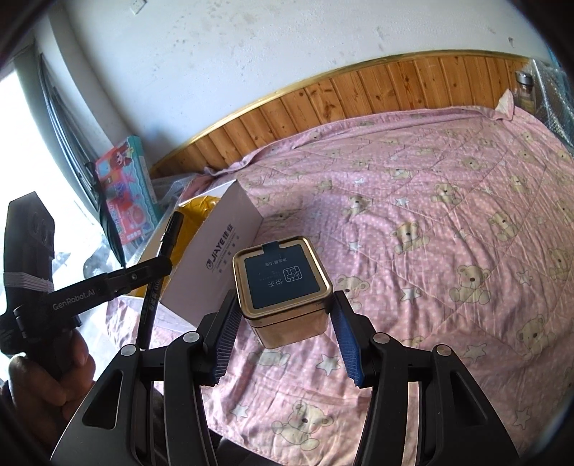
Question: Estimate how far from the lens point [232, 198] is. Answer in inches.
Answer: About 17.1 in from the camera.

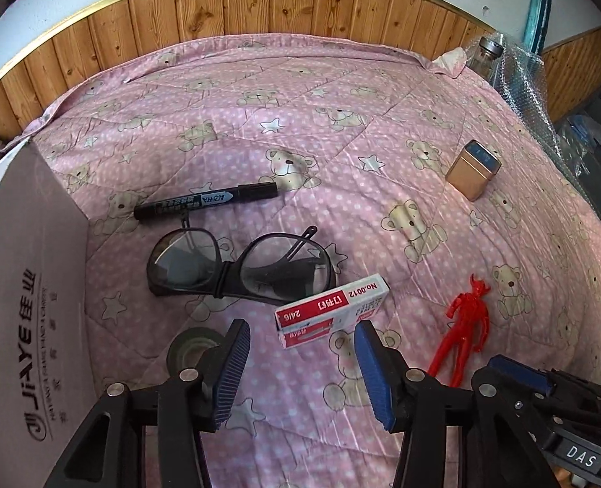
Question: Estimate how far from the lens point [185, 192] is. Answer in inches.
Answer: About 8.8 in from the camera.

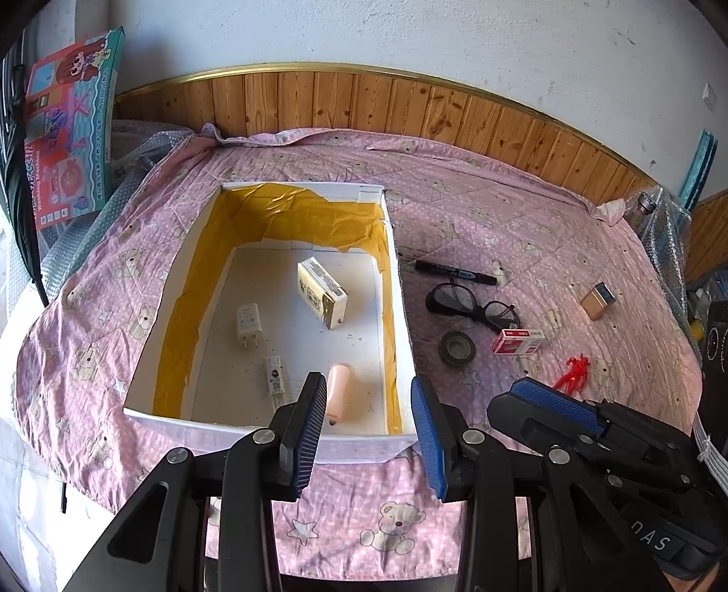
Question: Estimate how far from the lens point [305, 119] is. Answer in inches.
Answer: About 24.9 in from the camera.

